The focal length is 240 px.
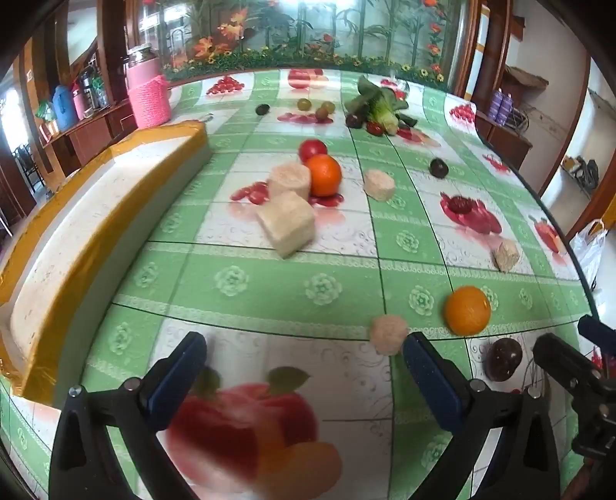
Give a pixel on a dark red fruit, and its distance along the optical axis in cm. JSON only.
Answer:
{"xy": [460, 205], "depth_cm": 19.5}

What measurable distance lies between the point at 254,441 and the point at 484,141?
2.137 feet

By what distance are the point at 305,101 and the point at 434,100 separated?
319 millimetres

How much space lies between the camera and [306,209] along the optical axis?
138 mm

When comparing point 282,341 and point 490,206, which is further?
point 490,206

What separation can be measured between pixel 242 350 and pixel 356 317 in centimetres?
6.7

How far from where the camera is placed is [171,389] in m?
0.07

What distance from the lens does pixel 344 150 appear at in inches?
9.95

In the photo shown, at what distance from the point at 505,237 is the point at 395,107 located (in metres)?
0.28

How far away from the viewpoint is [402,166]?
24.4cm

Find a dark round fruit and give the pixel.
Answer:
[502, 359]

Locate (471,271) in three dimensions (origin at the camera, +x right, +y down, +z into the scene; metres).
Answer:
(0.136, 0.005, 0.157)

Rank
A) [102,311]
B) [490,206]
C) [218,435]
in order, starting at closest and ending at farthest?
[218,435], [102,311], [490,206]

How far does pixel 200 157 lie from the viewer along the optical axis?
0.681 feet

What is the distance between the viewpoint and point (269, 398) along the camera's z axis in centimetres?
10.3

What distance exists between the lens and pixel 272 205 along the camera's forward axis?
137mm

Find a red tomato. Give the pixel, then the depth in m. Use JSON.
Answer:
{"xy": [312, 149], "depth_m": 0.206}

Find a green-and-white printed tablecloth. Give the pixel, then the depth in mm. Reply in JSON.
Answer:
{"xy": [269, 292], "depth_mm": 140}

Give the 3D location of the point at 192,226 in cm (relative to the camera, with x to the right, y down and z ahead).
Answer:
(-8.8, -3.1, 17.1)

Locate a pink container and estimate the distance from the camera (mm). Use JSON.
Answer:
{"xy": [148, 96], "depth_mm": 276}

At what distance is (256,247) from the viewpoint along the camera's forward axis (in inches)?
6.32

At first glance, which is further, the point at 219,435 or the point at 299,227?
the point at 299,227
